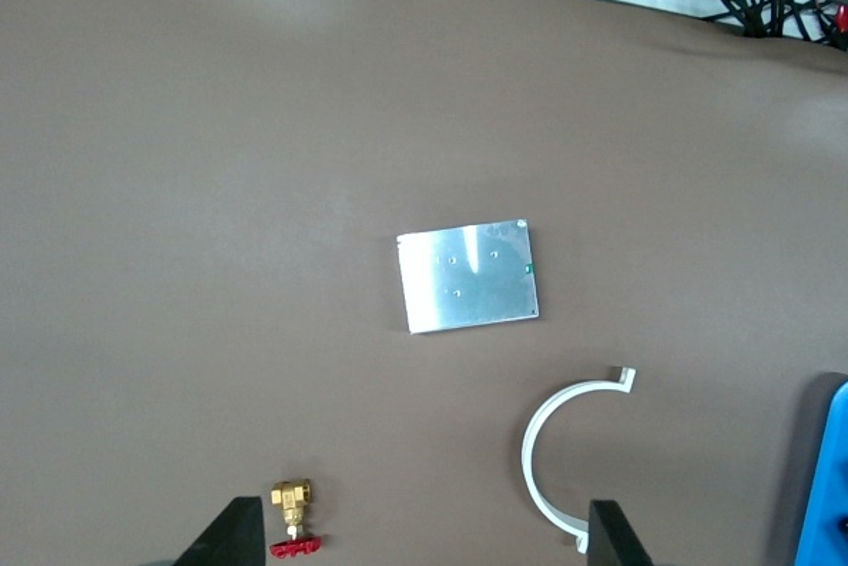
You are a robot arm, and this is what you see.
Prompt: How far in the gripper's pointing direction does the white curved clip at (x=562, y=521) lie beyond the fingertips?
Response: 395 mm

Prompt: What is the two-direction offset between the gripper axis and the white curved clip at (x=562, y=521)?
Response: right by 115 mm and down by 181 mm

